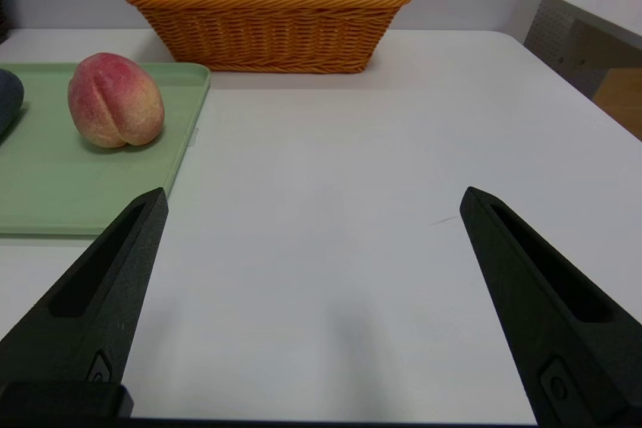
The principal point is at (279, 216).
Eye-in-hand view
Give the peach's coordinates in the camera frame, in inches, with axes x right, y down, z forward.
Answer: (-4.9, -3.6, 11.3)
